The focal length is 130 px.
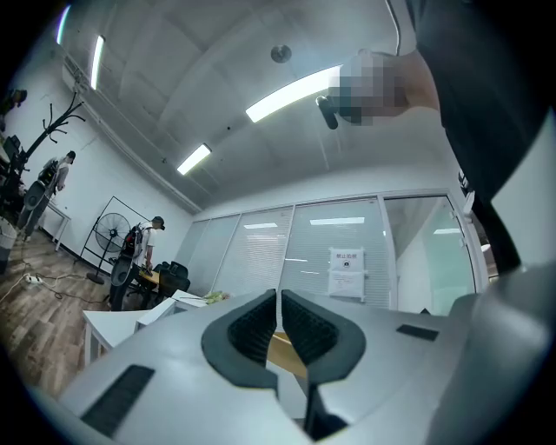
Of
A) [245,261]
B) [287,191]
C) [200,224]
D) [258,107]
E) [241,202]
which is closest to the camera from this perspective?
[258,107]

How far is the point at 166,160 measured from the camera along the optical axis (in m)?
2.560

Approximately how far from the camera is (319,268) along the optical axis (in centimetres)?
138.7

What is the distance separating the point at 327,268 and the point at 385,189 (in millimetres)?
1324

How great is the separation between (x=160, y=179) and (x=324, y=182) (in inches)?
164.10

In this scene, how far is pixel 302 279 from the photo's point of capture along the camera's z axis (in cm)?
141.4

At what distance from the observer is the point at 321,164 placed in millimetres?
2281

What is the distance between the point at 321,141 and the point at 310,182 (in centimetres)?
70.2

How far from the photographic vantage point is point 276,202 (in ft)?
7.645

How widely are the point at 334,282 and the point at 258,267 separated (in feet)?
3.391

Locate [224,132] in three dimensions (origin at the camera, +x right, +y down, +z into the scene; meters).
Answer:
(-1.250, -2.106, 2.568)

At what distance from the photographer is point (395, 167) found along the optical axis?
151.2 centimetres

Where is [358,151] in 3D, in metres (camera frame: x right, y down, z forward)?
(1.473, -1.319, 2.025)

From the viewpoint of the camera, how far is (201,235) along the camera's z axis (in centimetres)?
319.2

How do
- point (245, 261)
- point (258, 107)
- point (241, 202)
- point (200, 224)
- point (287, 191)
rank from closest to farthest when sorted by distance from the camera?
point (258, 107) → point (245, 261) → point (287, 191) → point (241, 202) → point (200, 224)

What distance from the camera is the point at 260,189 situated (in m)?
2.801

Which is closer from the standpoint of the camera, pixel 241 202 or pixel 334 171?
pixel 334 171

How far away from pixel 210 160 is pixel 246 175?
1.164m

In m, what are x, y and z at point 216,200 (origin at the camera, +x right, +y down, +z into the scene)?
(-1.868, -0.690, 3.731)

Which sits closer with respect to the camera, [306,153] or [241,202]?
[306,153]

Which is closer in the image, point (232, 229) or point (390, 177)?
point (390, 177)

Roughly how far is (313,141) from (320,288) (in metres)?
2.551

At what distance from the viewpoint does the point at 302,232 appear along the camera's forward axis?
5.683ft
